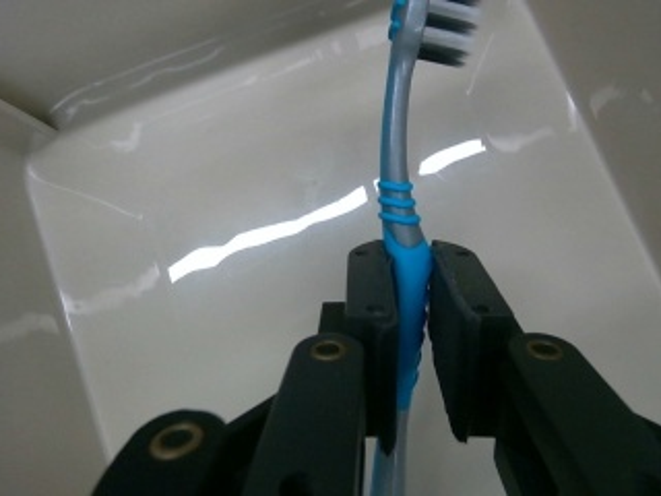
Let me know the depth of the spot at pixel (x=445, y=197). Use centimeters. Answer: I'd estimate 13.8 cm.
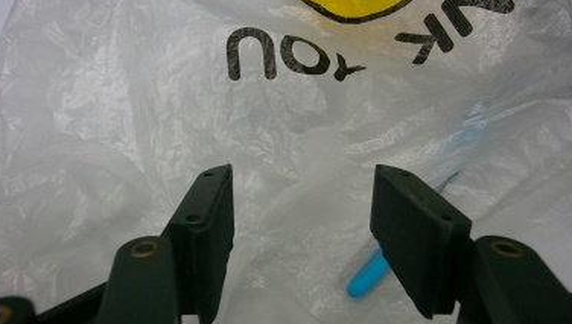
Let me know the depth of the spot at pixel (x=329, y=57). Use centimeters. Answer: I'd estimate 21.1 cm.
